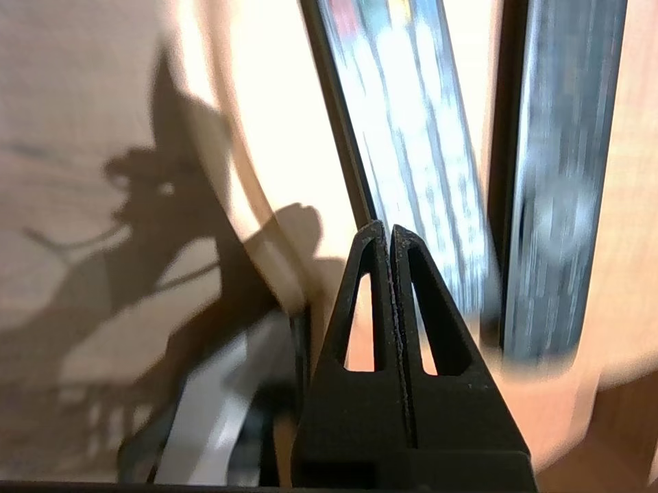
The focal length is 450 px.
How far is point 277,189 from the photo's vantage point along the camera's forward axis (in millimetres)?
186

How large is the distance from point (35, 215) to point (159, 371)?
12.49 inches

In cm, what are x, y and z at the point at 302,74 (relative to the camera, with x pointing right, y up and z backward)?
(-1.0, 6.8, -17.8)

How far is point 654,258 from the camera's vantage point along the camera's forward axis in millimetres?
234

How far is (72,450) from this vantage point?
791 mm

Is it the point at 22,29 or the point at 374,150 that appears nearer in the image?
the point at 374,150

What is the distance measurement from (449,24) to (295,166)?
3.38 inches

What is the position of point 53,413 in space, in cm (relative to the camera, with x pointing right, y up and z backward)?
(-46.4, -28.3, -77.2)

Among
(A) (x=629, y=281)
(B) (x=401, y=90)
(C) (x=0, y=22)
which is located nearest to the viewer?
(B) (x=401, y=90)

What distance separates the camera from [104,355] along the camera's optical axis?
76.5 cm

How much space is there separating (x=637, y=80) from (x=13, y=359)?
2.915ft

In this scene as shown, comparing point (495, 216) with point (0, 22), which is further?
point (0, 22)

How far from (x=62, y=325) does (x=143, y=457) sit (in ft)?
0.952

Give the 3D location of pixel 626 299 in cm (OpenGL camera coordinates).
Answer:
(16.3, -2.9, -23.6)

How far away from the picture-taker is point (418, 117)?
0.566ft

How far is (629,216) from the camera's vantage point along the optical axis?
0.223m

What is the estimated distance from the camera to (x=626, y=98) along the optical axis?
20.6 cm

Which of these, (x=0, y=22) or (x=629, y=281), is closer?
(x=629, y=281)

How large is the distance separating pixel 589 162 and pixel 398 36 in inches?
3.87

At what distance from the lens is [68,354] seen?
0.756m

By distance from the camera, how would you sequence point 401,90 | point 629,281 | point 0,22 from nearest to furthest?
point 401,90 < point 629,281 < point 0,22

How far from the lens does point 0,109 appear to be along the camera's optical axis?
665 mm

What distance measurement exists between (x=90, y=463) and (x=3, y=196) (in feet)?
1.556
